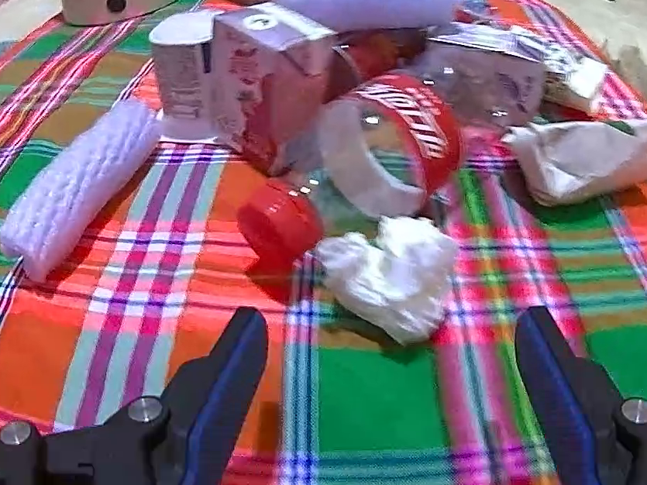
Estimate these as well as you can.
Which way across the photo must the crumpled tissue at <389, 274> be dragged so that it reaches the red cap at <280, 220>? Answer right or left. Left
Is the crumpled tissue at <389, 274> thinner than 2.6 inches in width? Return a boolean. True
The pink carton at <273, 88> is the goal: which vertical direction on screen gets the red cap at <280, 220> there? Up
